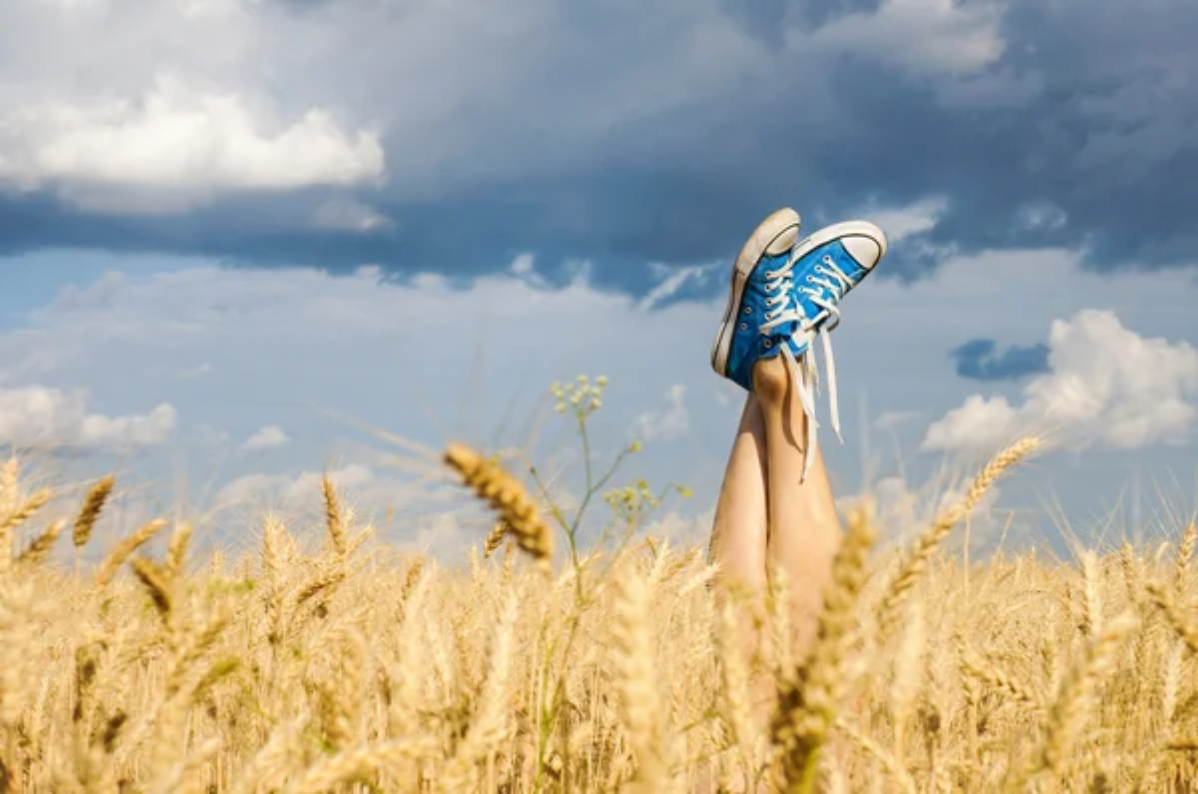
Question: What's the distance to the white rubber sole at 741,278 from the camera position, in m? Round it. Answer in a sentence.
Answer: The white rubber sole at 741,278 has a depth from the camera of 2.39 m.

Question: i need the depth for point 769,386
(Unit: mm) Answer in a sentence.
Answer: The depth of point 769,386 is 2220 mm.

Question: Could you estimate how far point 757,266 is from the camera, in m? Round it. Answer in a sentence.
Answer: Point 757,266 appears at a camera distance of 2.38 m.

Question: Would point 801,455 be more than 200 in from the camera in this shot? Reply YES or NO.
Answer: NO.

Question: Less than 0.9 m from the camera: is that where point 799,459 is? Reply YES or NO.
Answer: NO.

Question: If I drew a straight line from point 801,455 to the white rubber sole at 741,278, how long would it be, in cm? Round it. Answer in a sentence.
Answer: A straight line from point 801,455 to the white rubber sole at 741,278 would be 35 cm long.

